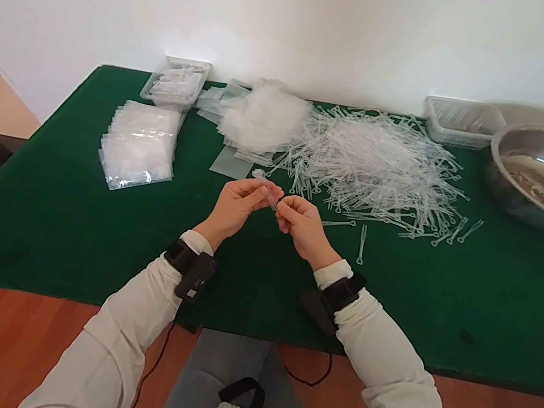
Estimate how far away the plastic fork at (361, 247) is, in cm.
50.2
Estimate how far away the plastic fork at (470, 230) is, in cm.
53.1
